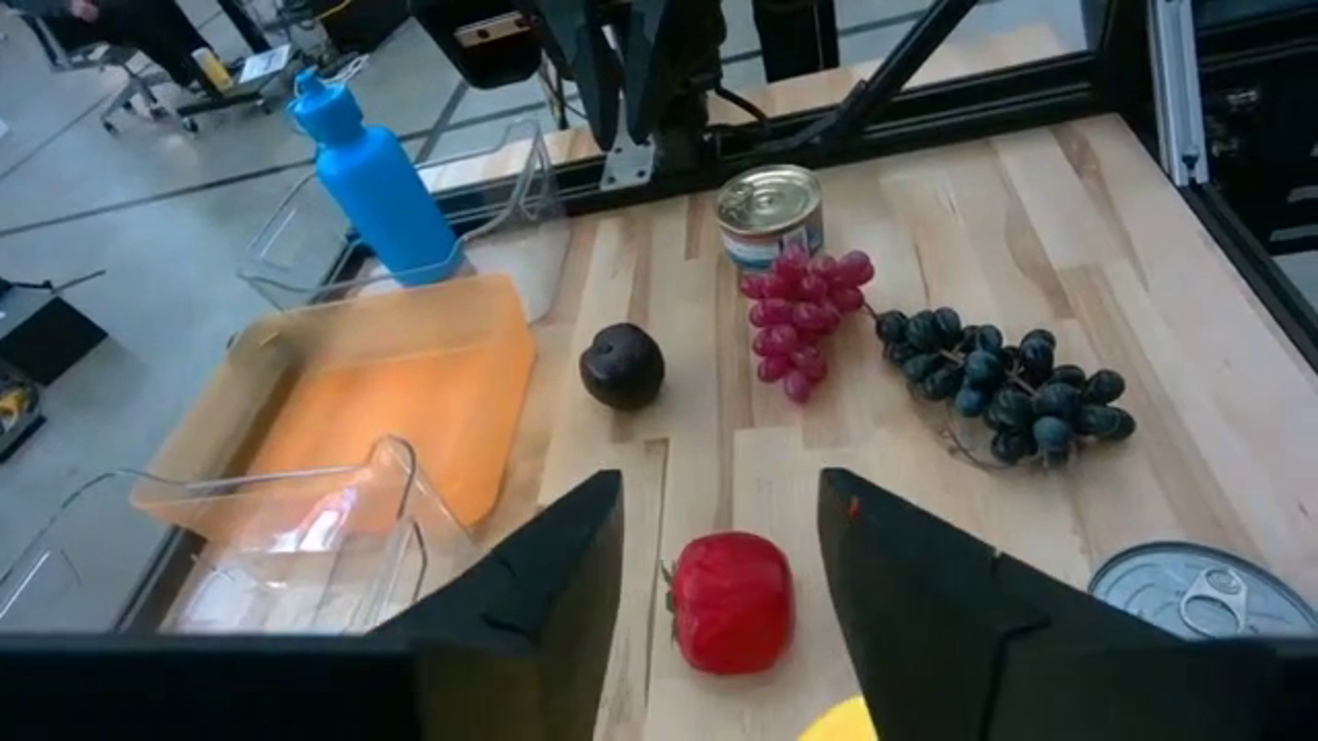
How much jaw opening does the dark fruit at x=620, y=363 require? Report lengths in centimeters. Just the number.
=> 5.4
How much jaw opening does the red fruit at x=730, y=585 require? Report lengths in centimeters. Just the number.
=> 5.6
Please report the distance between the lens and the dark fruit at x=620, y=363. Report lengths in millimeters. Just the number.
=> 444
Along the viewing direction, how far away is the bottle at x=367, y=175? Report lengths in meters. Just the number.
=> 0.554
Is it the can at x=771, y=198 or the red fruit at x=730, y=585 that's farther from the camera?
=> can
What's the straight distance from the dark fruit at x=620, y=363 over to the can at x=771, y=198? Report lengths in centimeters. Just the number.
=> 19.0
